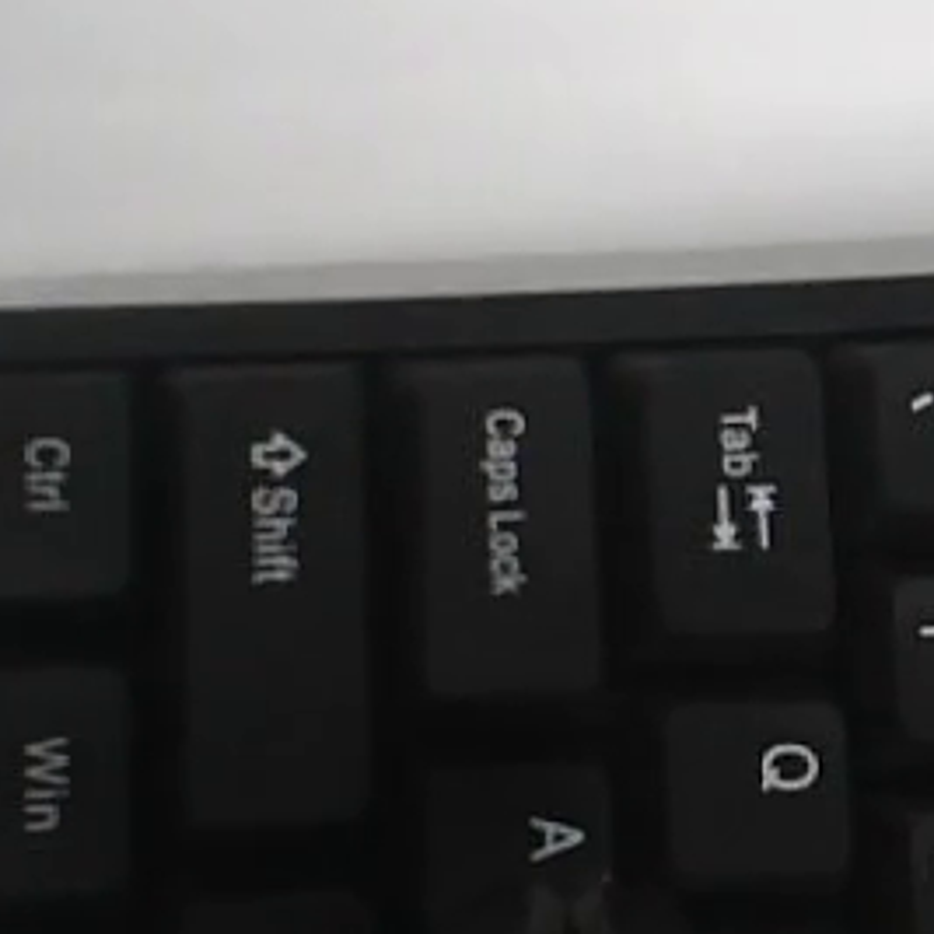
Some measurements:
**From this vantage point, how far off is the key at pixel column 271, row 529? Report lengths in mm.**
137 millimetres, roughly.

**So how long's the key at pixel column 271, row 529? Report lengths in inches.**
Around 1.5 inches long.

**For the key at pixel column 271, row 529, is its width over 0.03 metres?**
nope

